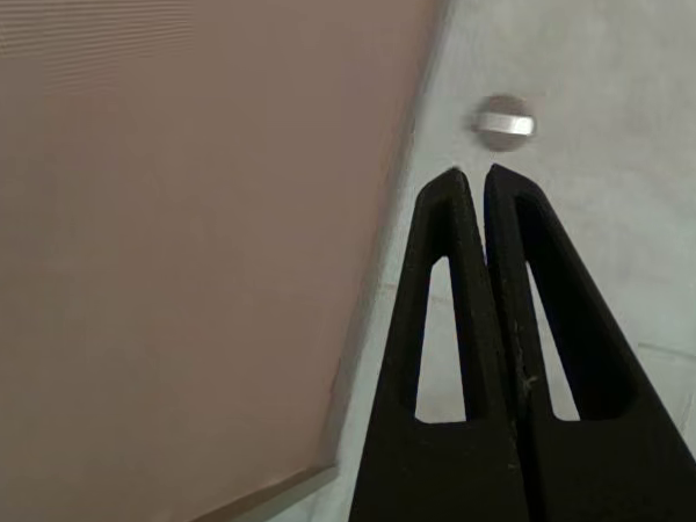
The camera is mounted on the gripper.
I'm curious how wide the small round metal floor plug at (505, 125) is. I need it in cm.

6.1 cm

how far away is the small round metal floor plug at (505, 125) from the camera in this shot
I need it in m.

0.759 m

